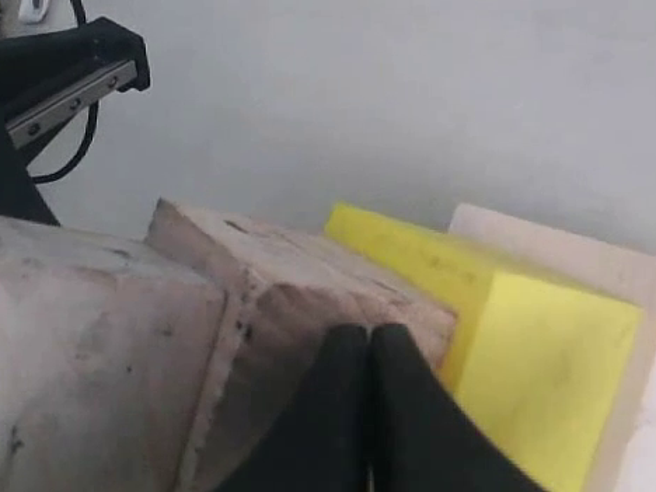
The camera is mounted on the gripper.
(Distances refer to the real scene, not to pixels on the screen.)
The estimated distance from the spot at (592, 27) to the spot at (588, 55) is 13 millimeters.
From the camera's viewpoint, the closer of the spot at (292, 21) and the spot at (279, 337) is the spot at (279, 337).
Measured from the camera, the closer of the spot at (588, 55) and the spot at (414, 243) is the spot at (414, 243).
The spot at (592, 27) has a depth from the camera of 290 millimeters.
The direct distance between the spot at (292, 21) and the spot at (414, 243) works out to 365 millimeters.
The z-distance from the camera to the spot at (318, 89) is 441 millimeters.
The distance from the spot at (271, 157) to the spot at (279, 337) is 362 millimeters.
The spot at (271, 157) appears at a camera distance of 471 millimeters.
